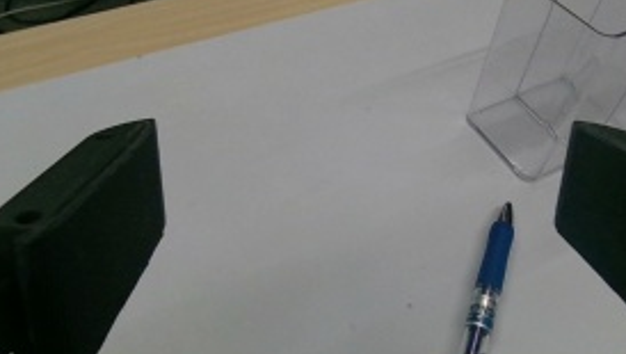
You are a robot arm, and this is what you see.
In this picture, how far from the camera is the spot at pixel 195,261? Reply in plain English. 24.6 centimeters from the camera.
In this picture, how far from the camera is the blue pen near 478,314? Reply in plain English. 21.8 centimeters from the camera.
In this picture, how far from the camera is the spot at pixel 30,314? Reply in plain English. 6.7 centimeters from the camera.
In this picture, how far from the camera is the spot at pixel 323,140? Reply in plain English. 29.4 centimeters from the camera.
In this picture, how far from the camera is the spot at pixel 451,49? Reply in plain English. 34.6 centimeters from the camera.
In this picture, how far from the camera is the spot at pixel 149,311? Reply in plain English. 23.1 centimeters from the camera.
The spot at pixel 195,261 to the blue pen near 478,314, how far? Reply in plain English. Roughly 13.4 centimeters.
Work out how far the spot at pixel 439,275 is from the spot at pixel 554,197. Reply in plain English. Close to 8.4 centimeters.
